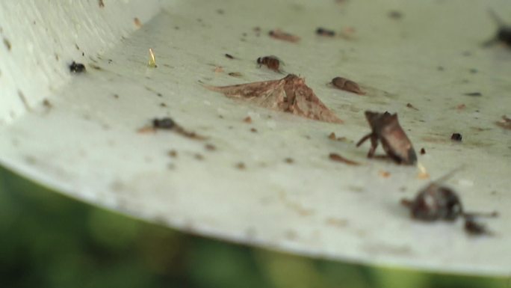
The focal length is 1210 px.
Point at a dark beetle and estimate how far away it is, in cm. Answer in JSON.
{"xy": [444, 207], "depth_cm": 14.9}
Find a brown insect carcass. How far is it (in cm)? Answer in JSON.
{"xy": [282, 96], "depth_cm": 17.9}
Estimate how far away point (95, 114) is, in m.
0.16
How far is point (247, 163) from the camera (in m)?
0.15
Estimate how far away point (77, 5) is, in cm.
19.1
